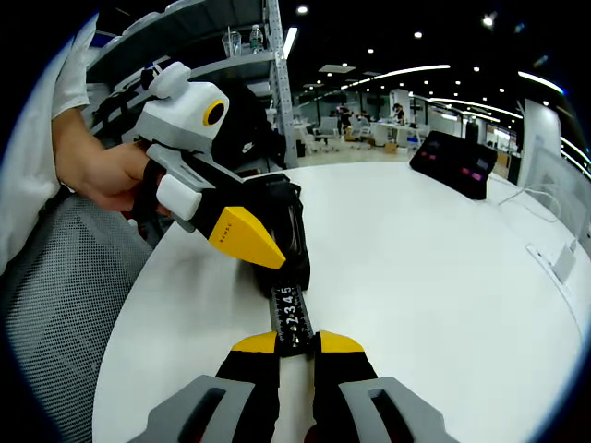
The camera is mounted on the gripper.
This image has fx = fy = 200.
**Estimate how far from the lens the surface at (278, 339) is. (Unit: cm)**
10.0 cm or so.

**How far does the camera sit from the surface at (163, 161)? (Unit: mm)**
About 109 mm from the camera.

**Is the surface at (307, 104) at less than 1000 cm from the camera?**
Yes.

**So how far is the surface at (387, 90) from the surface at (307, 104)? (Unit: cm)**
It's about 244.3 cm.

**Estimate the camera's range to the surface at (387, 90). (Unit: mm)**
Close to 4124 mm.

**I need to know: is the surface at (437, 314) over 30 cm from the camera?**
No.

